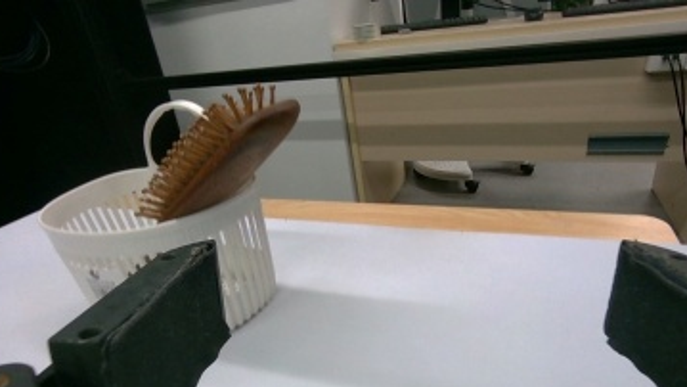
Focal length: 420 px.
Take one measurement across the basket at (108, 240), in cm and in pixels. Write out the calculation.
True span ≈ 16.6 cm
Edges: (42, 210), (271, 256)
Span in pixels = √((271 − 42)² + (256 − 210)²) = 234 px
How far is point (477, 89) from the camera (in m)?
1.319
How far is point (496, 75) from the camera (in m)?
1.278
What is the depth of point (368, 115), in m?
1.480
